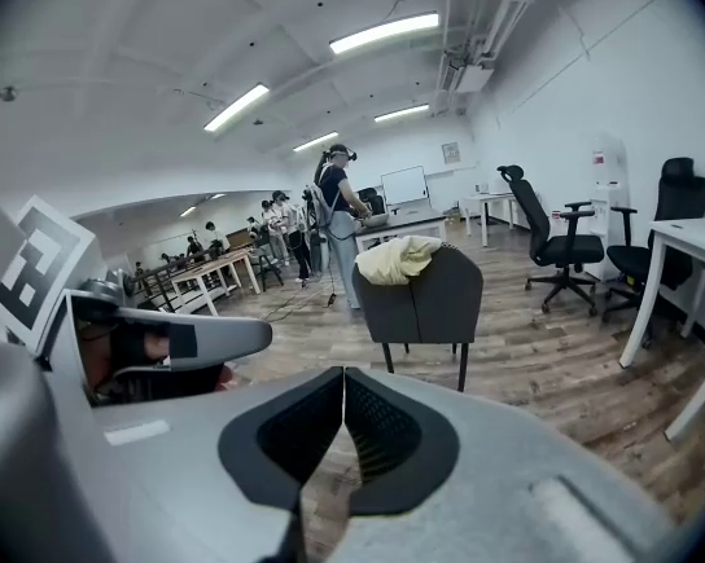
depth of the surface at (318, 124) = 150 in
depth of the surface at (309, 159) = 192 in
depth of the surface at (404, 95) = 122 in
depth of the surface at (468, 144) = 153 in
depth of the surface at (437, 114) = 148 in
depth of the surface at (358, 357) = 49 in
